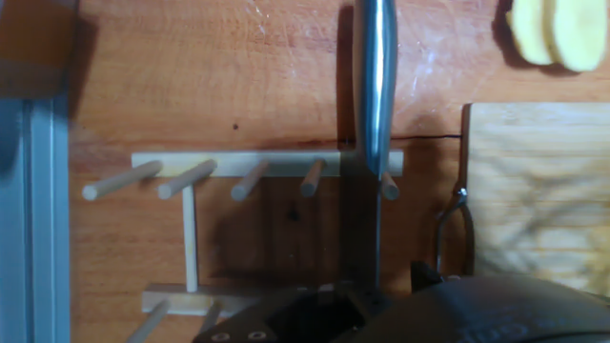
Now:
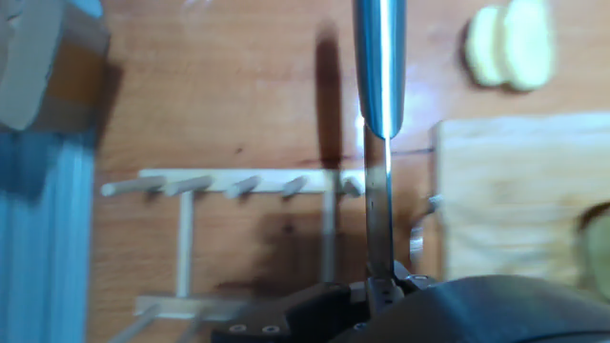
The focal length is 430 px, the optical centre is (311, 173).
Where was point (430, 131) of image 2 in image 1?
[462, 113]
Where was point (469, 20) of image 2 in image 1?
out of view
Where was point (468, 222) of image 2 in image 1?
[494, 221]
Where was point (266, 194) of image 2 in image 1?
[265, 178]
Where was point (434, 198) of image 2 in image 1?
[460, 192]
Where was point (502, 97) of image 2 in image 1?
[549, 77]
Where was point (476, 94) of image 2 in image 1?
[517, 72]
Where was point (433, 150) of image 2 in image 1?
[462, 136]
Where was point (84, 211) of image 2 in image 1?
[61, 188]
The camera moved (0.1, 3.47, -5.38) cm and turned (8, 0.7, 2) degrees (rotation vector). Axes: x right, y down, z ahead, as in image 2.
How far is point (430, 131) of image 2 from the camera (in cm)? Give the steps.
Same point in image 1: (462, 113)
Lens distortion: small
Corrected for the turn = (462, 113) rotated by (-8, -0.7, -2) degrees = (453, 168)
Disparity in y = 168 − 131 = 37 px
Pixels from centre = 168 − 173 = -5 px
Depth = (focal length × move down − pixels from centre × move ahead) ÷ disparity = (430 × 3.47 − (-5) × (-5.38)) ÷ 37 = (1492.1 − 26.9) ÷ 37 = 1465.2 ÷ 37 = 39.6 cm
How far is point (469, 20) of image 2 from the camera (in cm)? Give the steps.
Same point in image 1: out of view, so can't triangulate
Depth ≈ 38.5 cm
